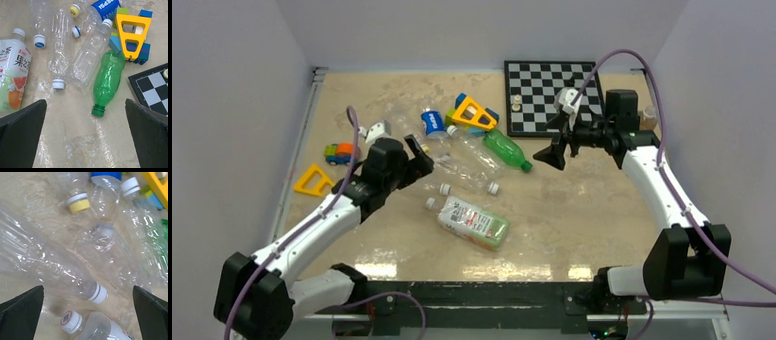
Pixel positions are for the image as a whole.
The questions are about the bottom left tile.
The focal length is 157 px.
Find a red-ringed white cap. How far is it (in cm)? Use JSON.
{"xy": [71, 321], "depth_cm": 21.5}
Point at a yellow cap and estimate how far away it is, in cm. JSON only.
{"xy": [78, 203], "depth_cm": 21.8}
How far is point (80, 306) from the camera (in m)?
0.28
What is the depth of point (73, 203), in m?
0.22
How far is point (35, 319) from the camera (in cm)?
12.8
